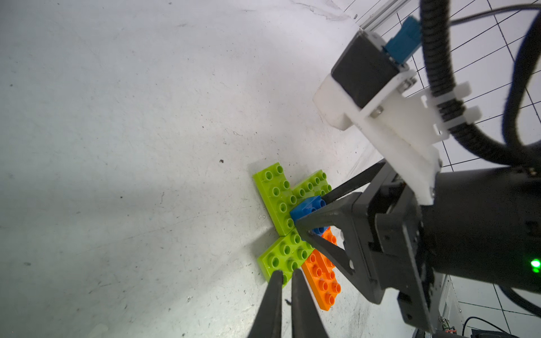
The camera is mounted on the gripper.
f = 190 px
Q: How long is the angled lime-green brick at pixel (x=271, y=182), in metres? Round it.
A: 0.06 m
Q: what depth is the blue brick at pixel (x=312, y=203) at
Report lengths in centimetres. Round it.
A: 19 cm
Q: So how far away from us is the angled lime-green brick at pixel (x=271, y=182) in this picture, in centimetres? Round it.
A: 19 cm
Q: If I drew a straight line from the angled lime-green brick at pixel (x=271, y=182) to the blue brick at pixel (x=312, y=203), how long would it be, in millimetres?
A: 45 mm
